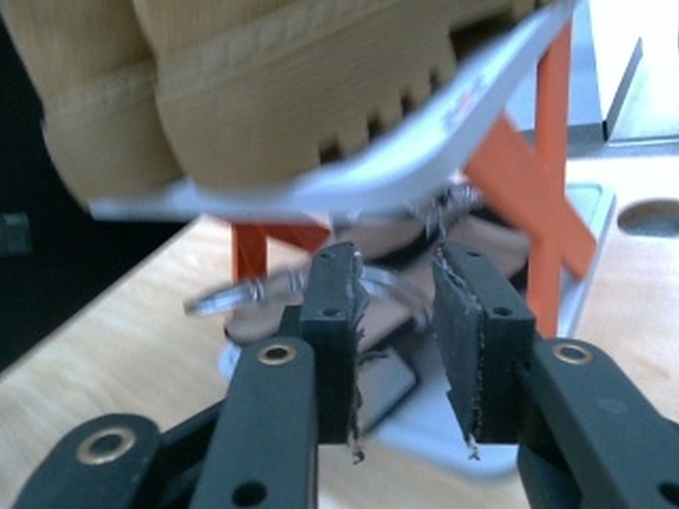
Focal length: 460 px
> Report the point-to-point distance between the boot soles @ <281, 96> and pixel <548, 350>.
roughly 4.2 inches
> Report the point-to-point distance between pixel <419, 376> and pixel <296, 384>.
roughly 9.0 inches
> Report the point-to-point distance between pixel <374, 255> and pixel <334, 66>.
roughly 9.4 inches
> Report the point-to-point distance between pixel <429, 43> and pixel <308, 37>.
roughly 1.7 inches
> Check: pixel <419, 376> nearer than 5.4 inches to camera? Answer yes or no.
No
